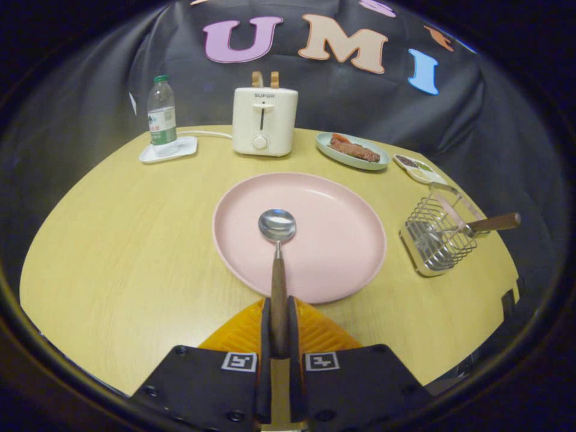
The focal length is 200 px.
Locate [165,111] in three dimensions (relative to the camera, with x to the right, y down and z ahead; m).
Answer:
(-0.250, -0.253, 0.293)

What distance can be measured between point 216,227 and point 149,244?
0.306ft

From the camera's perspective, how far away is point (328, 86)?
0.591 metres

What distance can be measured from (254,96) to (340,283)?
366 mm

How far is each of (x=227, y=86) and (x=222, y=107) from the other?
106 millimetres

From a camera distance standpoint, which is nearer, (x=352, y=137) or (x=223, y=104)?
(x=352, y=137)

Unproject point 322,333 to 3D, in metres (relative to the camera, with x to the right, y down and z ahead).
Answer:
(0.020, 0.075, 0.089)

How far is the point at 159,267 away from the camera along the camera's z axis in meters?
0.173

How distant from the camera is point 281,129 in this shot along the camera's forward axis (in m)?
0.349

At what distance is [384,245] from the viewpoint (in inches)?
8.02

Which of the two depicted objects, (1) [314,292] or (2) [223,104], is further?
(2) [223,104]

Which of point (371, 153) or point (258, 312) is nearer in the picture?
point (258, 312)

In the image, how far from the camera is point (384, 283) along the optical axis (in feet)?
0.636

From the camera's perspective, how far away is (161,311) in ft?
0.442

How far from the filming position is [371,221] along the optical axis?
0.808ft

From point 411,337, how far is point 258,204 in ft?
0.892

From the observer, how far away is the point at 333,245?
229 millimetres

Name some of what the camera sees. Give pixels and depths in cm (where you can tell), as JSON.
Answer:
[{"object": "fork", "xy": [489, 223]}, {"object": "plate", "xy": [333, 251], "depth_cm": 22.0}, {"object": "spoon", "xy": [277, 239], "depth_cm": 21.8}, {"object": "bottle", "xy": [162, 111], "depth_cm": 28.8}, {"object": "toaster", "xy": [264, 121], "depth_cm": 33.3}, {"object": "wire cutlery holder", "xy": [435, 237]}]
